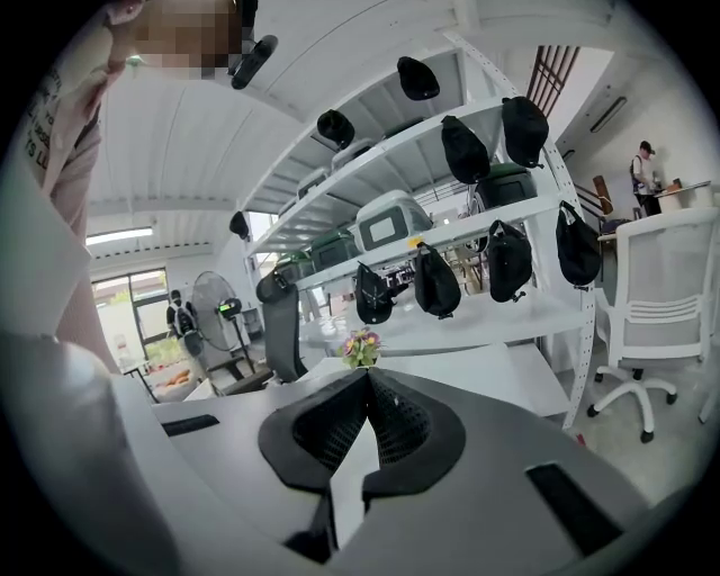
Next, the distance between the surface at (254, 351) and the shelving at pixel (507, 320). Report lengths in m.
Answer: about 3.971 m
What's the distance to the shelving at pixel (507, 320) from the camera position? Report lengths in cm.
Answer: about 56.1 cm
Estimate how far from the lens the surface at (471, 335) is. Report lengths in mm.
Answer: about 563 mm
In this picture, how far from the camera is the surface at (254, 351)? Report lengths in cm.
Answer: about 302.0 cm
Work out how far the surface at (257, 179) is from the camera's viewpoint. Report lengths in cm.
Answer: about 206.3 cm
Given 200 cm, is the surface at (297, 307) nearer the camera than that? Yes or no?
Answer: yes
